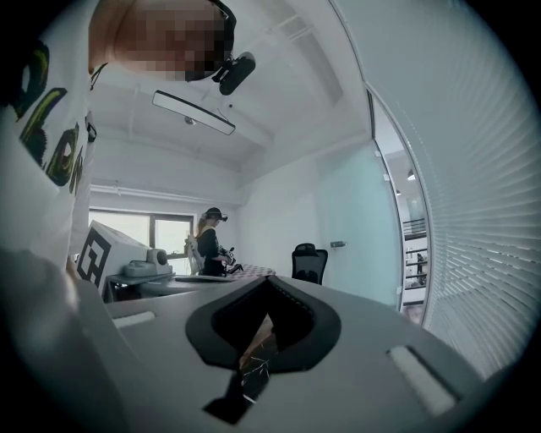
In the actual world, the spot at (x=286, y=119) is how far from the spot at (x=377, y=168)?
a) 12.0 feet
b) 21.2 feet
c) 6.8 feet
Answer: c)
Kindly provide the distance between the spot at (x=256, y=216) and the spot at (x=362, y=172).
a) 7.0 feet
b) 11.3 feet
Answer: a)
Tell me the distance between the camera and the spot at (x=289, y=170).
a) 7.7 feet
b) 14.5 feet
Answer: a)
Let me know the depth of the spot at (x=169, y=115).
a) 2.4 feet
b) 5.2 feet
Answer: b)
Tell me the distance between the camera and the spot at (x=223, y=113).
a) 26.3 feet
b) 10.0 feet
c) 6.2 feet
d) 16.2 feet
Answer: c)
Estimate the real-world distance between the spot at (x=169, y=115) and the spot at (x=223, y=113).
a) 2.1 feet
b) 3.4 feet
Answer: b)
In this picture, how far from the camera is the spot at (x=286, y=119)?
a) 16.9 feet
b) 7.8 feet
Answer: b)
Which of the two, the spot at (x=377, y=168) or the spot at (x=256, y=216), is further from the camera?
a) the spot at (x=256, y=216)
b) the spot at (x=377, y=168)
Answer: a)
